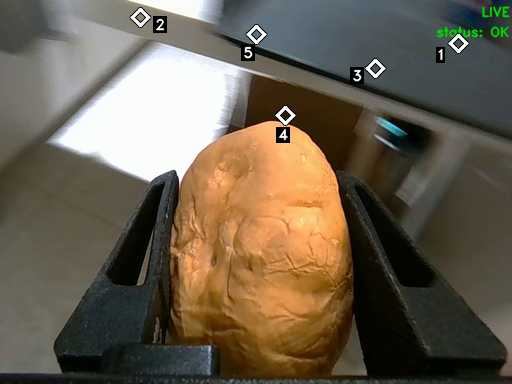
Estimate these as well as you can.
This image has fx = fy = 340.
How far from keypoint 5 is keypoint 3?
12.4 centimeters

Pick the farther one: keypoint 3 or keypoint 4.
Keypoint 4

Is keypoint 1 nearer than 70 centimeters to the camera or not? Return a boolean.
True

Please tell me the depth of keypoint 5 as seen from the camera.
35.6 centimeters

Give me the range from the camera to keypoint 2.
37.9 centimeters

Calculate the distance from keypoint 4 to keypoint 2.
81.1 centimeters

